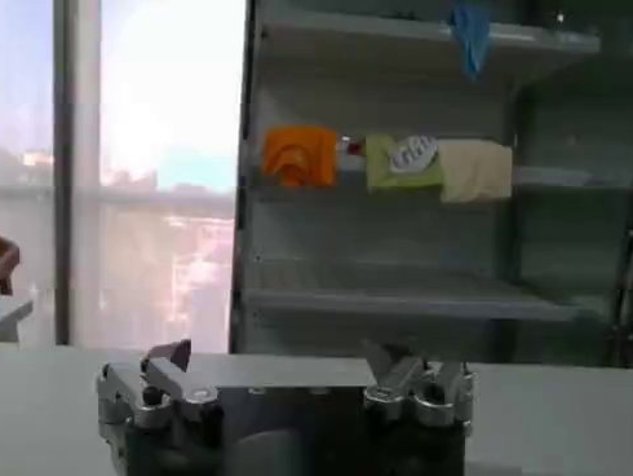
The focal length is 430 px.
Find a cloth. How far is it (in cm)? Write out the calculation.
Position in the image: (300, 148)
Endpoints: (265, 156), (335, 156)
Span in pixels = 335 − 265 = 70 px
Physical span ≈ 17.2 cm
Depth = focal length × physical span ÷ span in pixels = 430 × 17.2 ÷ 70 = 105.7 cm
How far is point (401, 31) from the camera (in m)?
1.066
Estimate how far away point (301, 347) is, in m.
1.485
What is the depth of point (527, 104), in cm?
139.5
